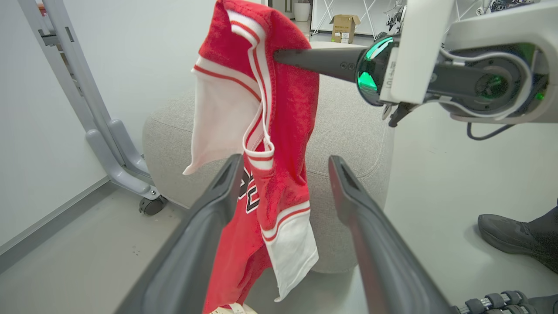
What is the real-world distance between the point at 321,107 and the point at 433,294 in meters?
0.42

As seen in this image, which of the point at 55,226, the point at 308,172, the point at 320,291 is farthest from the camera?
the point at 55,226

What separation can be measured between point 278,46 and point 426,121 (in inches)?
51.18

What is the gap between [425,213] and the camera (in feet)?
2.19

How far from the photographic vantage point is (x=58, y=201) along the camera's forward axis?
551 mm

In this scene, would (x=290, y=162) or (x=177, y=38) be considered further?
(x=177, y=38)

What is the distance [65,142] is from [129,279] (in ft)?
1.30

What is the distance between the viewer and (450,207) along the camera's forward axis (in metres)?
0.69

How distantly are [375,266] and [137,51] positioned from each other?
830 millimetres

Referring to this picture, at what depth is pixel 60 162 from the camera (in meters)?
0.54

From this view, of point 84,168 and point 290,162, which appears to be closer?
point 290,162

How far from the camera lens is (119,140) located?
658mm

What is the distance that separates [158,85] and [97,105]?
20.9 centimetres

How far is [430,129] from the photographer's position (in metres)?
1.11

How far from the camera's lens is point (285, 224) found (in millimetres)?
205

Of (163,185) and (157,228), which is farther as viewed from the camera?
(157,228)

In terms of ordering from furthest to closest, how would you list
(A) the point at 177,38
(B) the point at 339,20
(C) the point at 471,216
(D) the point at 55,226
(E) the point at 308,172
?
(B) the point at 339,20
(A) the point at 177,38
(C) the point at 471,216
(D) the point at 55,226
(E) the point at 308,172

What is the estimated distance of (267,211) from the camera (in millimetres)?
188

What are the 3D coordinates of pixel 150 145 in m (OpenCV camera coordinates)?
(-0.290, -0.012, 0.473)

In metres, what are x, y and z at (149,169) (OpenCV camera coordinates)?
(-0.322, 0.048, 0.520)

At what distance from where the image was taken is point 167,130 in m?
0.44

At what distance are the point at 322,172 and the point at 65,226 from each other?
2.526ft

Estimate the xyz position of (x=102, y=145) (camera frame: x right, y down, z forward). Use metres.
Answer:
(-0.528, -0.016, 0.618)
